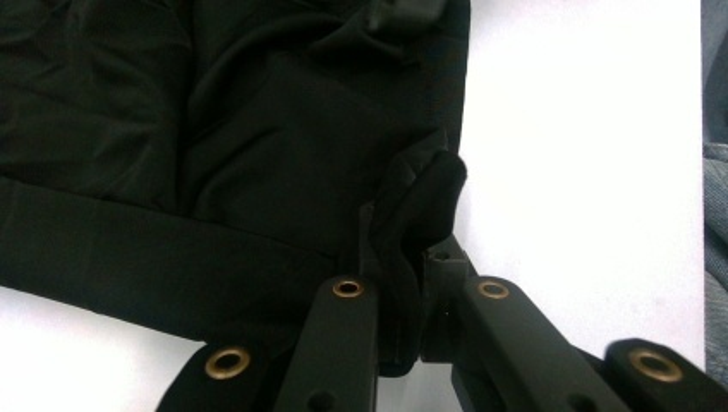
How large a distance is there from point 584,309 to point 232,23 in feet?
0.538

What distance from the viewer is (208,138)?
0.136 metres

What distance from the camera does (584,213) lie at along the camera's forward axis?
11.9 cm

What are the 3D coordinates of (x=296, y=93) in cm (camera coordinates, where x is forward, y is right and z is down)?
(13.2, -2.4, -4.0)

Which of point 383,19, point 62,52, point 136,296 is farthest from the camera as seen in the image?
point 62,52

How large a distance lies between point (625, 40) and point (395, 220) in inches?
4.67

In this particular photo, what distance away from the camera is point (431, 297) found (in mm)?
77

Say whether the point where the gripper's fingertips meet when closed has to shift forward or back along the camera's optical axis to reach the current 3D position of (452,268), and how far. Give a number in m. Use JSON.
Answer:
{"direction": "back", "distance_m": 0.037}

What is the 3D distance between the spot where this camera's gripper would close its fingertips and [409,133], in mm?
31

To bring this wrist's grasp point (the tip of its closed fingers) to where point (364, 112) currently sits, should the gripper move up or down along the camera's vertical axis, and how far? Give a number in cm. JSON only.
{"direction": "up", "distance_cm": 3.9}

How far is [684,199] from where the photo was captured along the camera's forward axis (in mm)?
115

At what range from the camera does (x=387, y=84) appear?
0.130 m

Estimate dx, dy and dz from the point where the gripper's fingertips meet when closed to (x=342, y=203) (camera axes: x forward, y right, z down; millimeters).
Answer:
(3, -16, -8)

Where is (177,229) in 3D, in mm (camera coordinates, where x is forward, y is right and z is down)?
(115, -58, 7)

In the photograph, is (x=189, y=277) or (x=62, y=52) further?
(x=62, y=52)

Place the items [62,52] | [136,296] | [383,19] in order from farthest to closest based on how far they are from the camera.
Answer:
1. [62,52]
2. [383,19]
3. [136,296]

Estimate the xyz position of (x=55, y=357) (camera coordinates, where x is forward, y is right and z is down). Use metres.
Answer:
(0.122, -0.101, 0.050)

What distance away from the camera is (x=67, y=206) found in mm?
123

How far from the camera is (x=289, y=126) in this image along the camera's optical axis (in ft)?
0.423

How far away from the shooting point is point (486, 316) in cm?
6.3

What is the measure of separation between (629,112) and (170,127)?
16.3 cm

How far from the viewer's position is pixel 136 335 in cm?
10.3

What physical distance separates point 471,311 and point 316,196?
6.6 cm

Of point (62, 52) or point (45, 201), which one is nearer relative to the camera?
point (45, 201)

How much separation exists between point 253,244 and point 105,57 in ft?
0.366

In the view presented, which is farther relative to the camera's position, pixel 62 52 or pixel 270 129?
pixel 62 52
